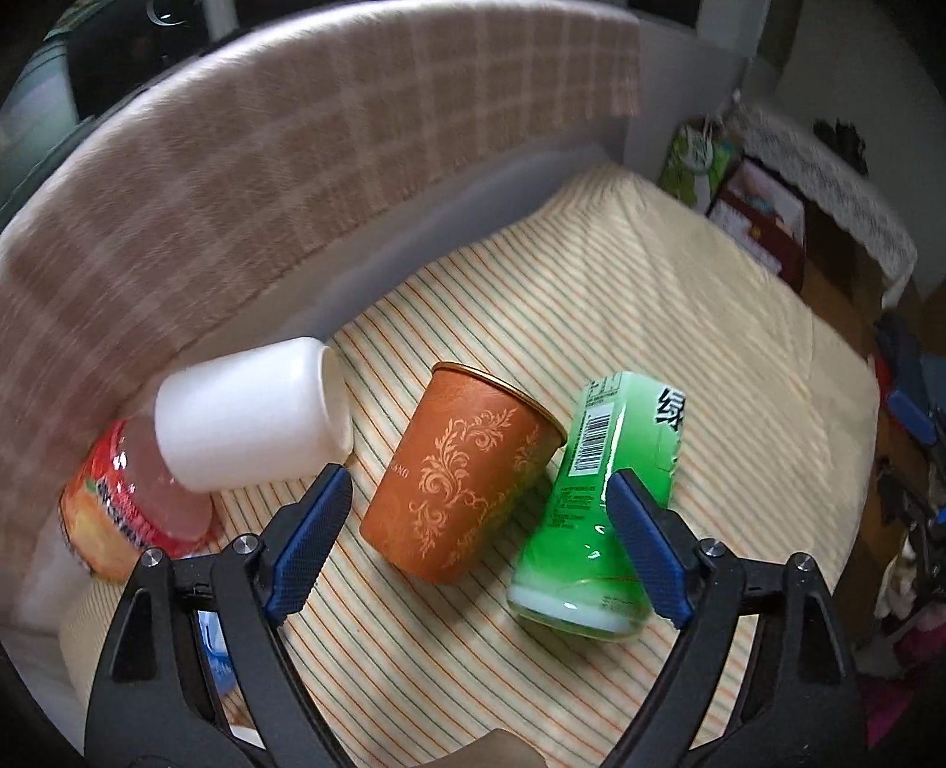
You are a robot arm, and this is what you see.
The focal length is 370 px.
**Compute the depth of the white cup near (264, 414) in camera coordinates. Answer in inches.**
approximately 5.5 in

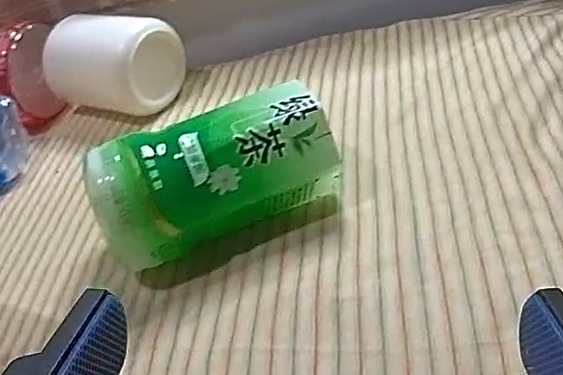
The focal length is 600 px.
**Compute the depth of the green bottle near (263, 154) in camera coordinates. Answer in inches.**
approximately 10.8 in

